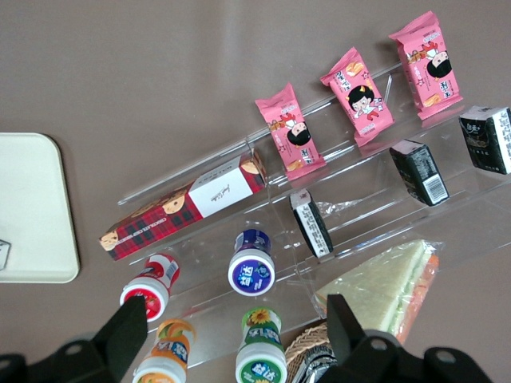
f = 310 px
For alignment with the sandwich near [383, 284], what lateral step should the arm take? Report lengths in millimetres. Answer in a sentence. The lateral move that lines the hand up with the sandwich near [383, 284] is 142 mm to the right.
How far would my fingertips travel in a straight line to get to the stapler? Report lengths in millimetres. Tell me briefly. The camera can't see the stapler from here.
